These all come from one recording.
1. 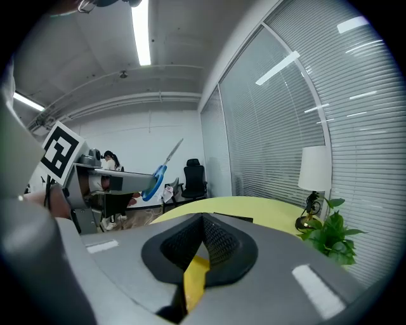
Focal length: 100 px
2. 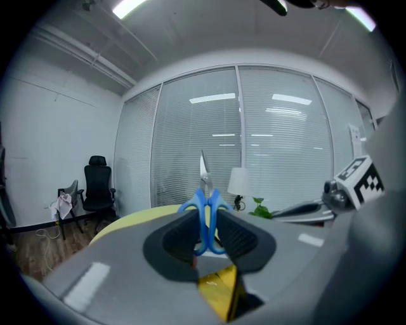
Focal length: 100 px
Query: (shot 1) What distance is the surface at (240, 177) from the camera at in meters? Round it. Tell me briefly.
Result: About 1.1 m.
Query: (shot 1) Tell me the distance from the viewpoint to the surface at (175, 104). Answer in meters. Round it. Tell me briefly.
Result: Maybe 2.4 m.
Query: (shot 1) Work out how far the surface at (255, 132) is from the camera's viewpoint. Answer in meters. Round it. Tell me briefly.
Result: 0.8 m, roughly.
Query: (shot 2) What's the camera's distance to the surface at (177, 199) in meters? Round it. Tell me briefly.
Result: 1.0 m.
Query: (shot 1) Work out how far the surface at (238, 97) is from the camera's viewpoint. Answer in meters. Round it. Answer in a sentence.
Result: That's 1.0 m.
